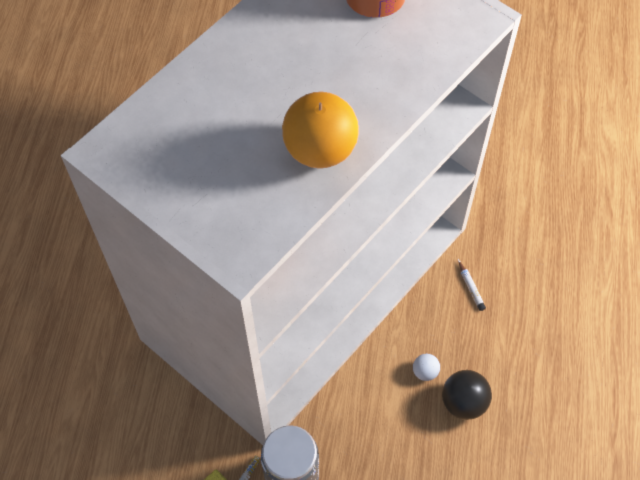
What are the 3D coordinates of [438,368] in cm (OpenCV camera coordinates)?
(17.3, 18.8, 145.1)

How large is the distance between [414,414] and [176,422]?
347 millimetres

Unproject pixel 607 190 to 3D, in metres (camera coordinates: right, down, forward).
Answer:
(0.471, -0.081, 1.625)

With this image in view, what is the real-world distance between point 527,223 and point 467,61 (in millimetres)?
546

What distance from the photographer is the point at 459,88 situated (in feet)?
4.25

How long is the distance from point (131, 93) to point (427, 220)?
0.62 metres

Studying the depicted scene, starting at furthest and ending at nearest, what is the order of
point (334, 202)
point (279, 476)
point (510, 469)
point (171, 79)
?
point (510, 469)
point (279, 476)
point (171, 79)
point (334, 202)

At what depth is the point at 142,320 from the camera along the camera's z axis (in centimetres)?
138.6

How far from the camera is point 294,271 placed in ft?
3.85

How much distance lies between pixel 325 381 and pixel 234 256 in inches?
20.22

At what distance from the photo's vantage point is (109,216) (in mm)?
1093

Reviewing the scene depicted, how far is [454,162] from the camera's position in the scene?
144.0cm

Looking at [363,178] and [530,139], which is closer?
[363,178]

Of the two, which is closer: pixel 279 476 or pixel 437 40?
pixel 437 40

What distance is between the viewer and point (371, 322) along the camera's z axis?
4.934ft

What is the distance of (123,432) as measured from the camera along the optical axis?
4.717 ft

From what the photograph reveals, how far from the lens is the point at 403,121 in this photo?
1.07 m

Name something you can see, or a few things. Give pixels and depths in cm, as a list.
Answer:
- marker [472, 287]: 153.2 cm
